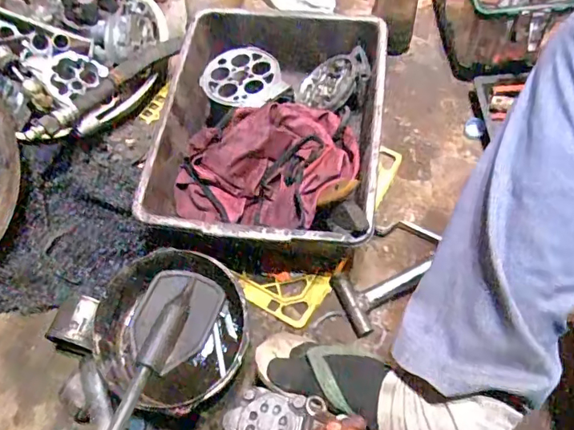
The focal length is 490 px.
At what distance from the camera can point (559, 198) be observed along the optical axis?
413 millimetres

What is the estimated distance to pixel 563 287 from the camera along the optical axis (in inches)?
16.32

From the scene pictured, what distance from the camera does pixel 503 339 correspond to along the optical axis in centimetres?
43.0

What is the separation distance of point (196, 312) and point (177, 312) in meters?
0.388

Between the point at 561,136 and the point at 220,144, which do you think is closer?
the point at 561,136

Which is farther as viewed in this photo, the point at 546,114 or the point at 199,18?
the point at 199,18

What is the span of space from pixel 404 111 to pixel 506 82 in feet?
0.535

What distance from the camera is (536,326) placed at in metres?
0.417

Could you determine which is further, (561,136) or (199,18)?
(199,18)

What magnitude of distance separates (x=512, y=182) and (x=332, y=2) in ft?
2.059

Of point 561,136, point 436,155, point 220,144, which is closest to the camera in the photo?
point 561,136

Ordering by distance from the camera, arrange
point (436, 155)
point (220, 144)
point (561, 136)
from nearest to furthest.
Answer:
point (561, 136) < point (220, 144) < point (436, 155)

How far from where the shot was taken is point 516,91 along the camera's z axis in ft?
2.584

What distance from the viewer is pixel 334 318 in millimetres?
679

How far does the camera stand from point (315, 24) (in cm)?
77.3

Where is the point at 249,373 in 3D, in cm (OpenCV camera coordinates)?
(-4.9, 20.7, 64.7)

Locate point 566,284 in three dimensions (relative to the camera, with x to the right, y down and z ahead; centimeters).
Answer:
(23.4, 5.8, 41.4)

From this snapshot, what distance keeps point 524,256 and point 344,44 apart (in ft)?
1.592

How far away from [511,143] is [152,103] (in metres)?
0.614

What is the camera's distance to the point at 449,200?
756 millimetres

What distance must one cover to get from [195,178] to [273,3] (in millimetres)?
422

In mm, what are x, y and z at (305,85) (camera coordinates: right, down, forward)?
(31, -213, 816)

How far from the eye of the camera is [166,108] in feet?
2.324
